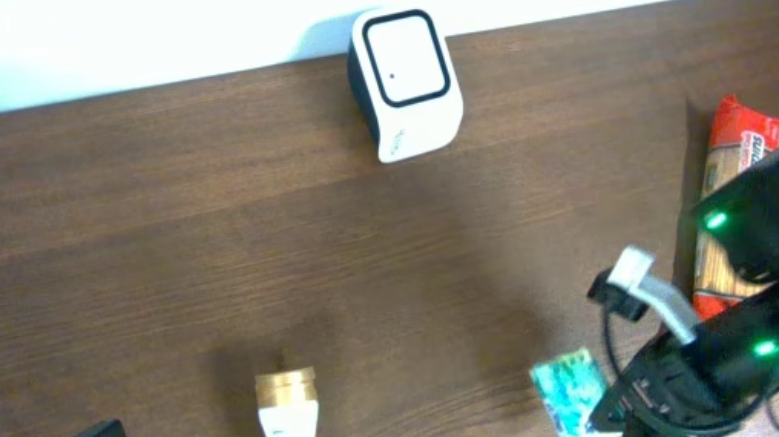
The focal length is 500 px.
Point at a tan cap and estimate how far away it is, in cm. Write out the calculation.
Location: (287, 388)
Edges: (256, 392), (314, 384)
Apparent span = √((314 − 256)² + (392 − 384)²) = 59 px
Physical span ≈ 4.5 cm
Depth = focal length × physical span / apparent span = 500 × 4.5 / 59 = 38.1 cm
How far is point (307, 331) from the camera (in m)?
0.457
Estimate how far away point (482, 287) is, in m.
0.496
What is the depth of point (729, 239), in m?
0.315
